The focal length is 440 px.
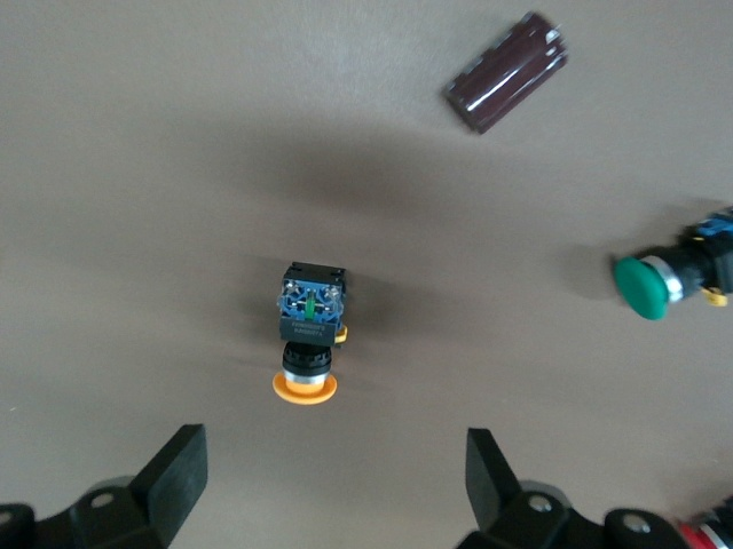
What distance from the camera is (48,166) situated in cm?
24.4

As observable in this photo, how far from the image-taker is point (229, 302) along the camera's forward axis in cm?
27.3

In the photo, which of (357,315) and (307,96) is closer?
(307,96)

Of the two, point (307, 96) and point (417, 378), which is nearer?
point (307, 96)

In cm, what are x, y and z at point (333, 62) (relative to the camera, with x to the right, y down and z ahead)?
(-1.8, -10.9, 22.4)

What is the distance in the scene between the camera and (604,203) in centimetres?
24.7

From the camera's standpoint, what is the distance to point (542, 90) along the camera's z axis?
8.94 inches

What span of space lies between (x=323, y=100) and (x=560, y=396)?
238 millimetres

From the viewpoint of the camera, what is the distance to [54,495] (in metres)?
0.33

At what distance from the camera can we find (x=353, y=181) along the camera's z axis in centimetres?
24.5

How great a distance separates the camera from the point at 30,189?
0.25 metres

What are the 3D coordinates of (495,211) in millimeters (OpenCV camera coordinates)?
(71, -37, 250)

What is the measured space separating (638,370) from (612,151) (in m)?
0.14

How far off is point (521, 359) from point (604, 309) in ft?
0.19

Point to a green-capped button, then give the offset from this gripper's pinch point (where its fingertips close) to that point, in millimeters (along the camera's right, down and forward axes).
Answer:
[664, 280], offset (169, -57, 71)

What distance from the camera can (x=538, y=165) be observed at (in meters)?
0.24

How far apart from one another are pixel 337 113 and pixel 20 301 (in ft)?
0.75

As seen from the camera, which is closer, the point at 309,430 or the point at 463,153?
the point at 463,153
